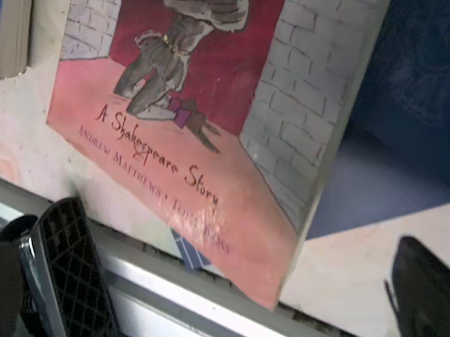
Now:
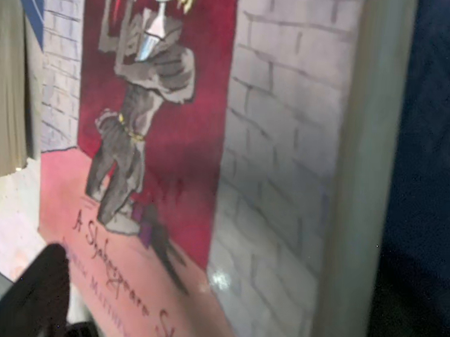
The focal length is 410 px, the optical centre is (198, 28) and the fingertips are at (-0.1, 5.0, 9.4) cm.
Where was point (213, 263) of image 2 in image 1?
[246, 131]
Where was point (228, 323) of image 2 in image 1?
[254, 164]
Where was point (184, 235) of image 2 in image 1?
[220, 116]
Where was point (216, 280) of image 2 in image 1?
[247, 140]
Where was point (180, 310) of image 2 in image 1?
[210, 163]
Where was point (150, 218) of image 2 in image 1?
[188, 107]
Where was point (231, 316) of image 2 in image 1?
[258, 160]
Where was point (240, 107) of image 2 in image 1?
[285, 38]
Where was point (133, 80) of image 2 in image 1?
[184, 12]
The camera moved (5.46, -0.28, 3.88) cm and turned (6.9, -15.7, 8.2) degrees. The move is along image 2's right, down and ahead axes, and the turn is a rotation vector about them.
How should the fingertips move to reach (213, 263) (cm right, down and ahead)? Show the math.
Match in image 1: (246, 131)
Lens distortion: small
Without the rotation = (246, 131) rotated by (-6.9, 15.7, -8.2) degrees = (391, 179)
Disparity in x = 391 - 213 = 178 px
Pixels from centre = 391 - 198 = 193 px
Depth = (focal length * move right - pixels from centre * move ahead) / disparity = (410 * 5.46 - 193 * 3.88) / 178 = (2238.6 - 748.84) / 178 = 1489.76 / 178 = 8.4 cm
Right of the camera ≈ 0.3 cm
Down from the camera ≈ 4.5 cm
Offset = (right, down, depth) - fingertips = (0.3, 4.5, 8.4) - (-0.1, 5.0, 9.4) = (0.4, -0.5, -1.0) cm
Between the fingers? yes
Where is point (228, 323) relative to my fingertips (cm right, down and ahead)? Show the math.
Match in image 1: (254, 164)
Lens distortion: small
Without the rotation = (254, 164) rotated by (-6.9, 15.7, -8.2) degrees = (408, 217)
Disparity in x = 408 - 228 = 180 px
Pixels from centre = 408 - 198 = 210 px
Depth = (focal length * move right - pixels from centre * move ahead) / disparity = (410 * 5.46 - 210 * 3.88) / 180 = (2238.6 - 814.8) / 180 = 1423.8 / 180 = 7.9 cm
Right of the camera ≈ 0.5 cm
Down from the camera ≈ 5.3 cm
Offset = (right, down, depth) - fingertips = (0.5, 5.3, 7.9) - (-0.1, 5.0, 9.4) = (0.6, 0.3, -1.5) cm
Between the fingers? yes
